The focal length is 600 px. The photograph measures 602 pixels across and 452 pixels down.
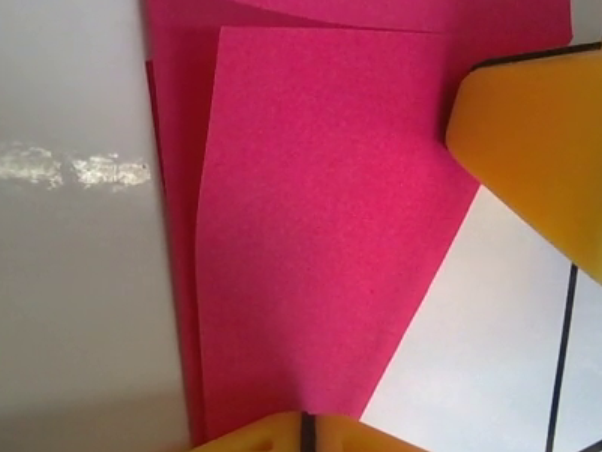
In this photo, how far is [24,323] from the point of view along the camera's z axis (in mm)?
67

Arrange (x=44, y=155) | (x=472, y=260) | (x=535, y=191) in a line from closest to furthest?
(x=44, y=155), (x=535, y=191), (x=472, y=260)

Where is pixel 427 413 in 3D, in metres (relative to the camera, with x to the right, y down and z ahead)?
(0.025, 0.037, 0.118)

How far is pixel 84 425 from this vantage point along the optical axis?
7.3 centimetres

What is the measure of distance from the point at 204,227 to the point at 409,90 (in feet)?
0.146

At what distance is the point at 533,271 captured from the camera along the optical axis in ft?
0.450

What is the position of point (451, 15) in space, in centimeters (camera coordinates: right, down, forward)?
(2.7, -3.7, 10.5)

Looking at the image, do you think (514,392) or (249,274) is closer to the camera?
(249,274)

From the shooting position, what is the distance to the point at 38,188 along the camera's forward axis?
66mm

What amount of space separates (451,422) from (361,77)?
0.075 metres

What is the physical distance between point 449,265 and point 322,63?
0.162ft

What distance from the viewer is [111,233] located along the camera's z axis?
7.2cm

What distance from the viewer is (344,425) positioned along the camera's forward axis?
8.5cm

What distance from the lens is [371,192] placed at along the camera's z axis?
0.325ft

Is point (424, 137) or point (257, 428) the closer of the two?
point (257, 428)

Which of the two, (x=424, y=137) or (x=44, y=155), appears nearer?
(x=44, y=155)

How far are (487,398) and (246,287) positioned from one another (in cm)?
7.4

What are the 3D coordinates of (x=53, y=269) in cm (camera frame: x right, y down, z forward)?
(-2.9, 0.5, 6.8)

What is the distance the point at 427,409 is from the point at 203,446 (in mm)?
55

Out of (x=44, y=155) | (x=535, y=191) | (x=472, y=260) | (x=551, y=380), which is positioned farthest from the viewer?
(x=551, y=380)

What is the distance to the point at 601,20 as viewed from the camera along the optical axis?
14.1 centimetres

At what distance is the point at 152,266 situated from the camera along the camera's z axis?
76 mm

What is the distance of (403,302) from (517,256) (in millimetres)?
38
